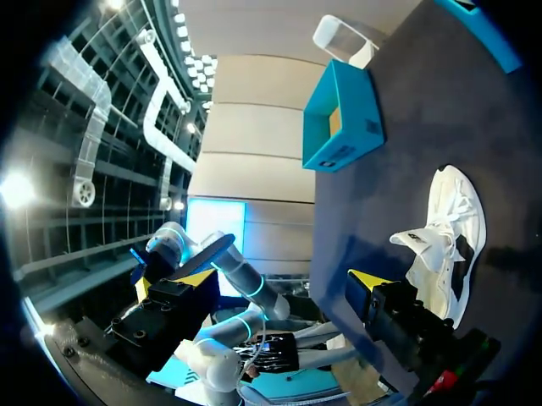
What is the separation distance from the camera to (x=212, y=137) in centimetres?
213.0

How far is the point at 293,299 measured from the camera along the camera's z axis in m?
2.13

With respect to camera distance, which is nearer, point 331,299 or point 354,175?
point 354,175

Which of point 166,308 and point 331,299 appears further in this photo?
point 331,299

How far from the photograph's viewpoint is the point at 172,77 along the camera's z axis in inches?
141.56

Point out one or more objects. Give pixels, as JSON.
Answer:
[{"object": "shoe", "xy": [445, 229]}]

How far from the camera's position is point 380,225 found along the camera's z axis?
43.0 centimetres

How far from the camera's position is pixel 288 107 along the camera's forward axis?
2332 millimetres

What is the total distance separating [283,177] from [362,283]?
2.12 m

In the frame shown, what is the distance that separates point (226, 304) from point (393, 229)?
7.762 ft

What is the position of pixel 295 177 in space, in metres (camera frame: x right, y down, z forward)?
(0.150, -0.384, 2.194)

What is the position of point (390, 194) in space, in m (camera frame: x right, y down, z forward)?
(0.275, -0.033, 0.396)

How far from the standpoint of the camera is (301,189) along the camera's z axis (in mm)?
2155

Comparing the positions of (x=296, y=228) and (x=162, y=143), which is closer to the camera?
(x=296, y=228)

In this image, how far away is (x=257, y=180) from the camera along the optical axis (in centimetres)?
208.7

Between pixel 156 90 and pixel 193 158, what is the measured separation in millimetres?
2966

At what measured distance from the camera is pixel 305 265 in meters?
2.13

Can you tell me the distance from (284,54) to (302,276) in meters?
3.10
